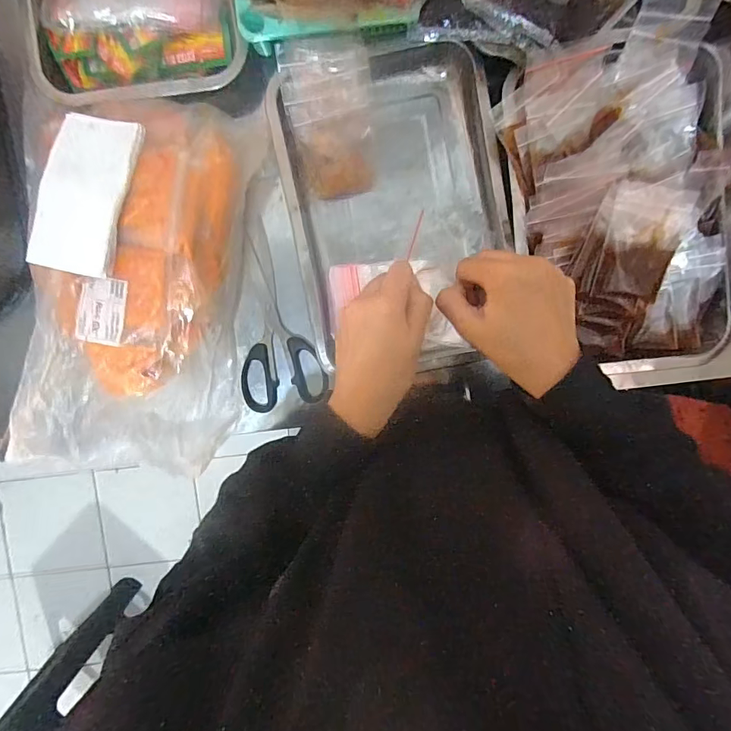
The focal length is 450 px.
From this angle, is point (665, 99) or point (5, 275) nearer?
point (665, 99)

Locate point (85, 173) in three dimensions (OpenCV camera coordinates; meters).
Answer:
(-0.238, -0.163, 0.382)

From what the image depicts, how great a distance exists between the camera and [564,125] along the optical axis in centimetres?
39.8

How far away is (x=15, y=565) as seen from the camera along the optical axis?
1.33 meters

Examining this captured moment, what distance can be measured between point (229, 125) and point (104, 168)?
116mm

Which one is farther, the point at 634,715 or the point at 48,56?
the point at 48,56

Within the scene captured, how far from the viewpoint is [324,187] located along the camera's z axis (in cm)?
43.6

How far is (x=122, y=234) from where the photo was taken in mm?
389

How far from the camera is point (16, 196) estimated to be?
44.7cm

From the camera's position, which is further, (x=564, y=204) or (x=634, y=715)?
(x=564, y=204)

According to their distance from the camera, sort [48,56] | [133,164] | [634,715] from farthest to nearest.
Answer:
[48,56], [133,164], [634,715]

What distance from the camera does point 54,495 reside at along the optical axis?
1.42m

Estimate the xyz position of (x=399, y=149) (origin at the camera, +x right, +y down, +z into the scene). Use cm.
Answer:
(3.4, -21.7, 45.2)

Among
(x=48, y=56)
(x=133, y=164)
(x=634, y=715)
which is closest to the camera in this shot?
(x=634, y=715)

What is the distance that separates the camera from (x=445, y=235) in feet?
1.49

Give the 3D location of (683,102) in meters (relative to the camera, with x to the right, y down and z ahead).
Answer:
(0.282, -0.233, 0.398)

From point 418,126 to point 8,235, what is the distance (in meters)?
0.42

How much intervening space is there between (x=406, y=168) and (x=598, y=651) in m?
0.43

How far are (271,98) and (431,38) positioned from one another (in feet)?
0.50

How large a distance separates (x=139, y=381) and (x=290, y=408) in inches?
5.64

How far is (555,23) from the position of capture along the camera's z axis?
36.9 cm

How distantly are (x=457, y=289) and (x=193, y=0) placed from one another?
363mm

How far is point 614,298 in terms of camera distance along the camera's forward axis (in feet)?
1.34
